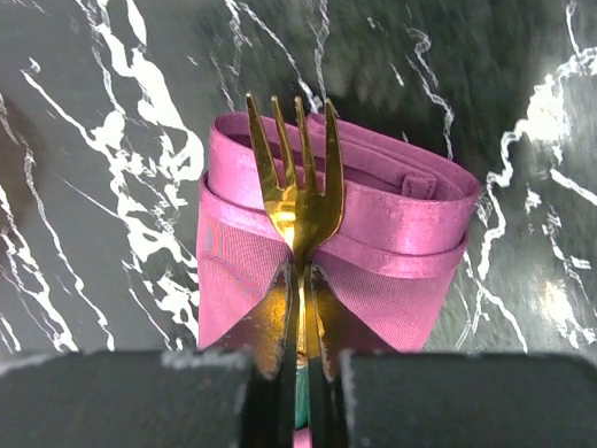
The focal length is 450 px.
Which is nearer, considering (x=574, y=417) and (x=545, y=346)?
(x=574, y=417)

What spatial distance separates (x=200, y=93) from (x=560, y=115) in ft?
0.396

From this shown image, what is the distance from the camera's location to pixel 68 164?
0.209 meters

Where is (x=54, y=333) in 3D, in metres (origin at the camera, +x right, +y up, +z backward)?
(-0.148, -0.066, -0.274)

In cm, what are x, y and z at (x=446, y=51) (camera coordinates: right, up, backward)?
(4.4, 5.1, -13.0)

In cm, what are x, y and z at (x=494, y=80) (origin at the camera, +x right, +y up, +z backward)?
(5.7, 4.2, -12.9)

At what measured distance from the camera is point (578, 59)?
0.119m

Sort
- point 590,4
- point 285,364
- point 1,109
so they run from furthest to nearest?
point 1,109 > point 590,4 > point 285,364

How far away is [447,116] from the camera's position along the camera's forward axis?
13.8cm

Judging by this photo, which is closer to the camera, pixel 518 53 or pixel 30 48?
pixel 518 53

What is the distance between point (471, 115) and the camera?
13.5 centimetres

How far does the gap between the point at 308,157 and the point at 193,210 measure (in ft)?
0.266

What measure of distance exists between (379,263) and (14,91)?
0.181 metres

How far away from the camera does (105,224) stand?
21.6 cm

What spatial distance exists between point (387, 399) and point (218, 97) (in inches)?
5.91

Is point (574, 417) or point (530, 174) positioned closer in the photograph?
point (574, 417)

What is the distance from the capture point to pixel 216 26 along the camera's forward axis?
154 mm

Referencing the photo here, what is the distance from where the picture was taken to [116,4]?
164mm

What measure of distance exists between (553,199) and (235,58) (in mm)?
114

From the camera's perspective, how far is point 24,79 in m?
0.197

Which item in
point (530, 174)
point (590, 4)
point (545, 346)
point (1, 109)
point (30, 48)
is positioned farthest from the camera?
point (1, 109)

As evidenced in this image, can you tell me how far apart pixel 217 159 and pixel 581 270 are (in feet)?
0.403

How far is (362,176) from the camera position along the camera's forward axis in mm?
139
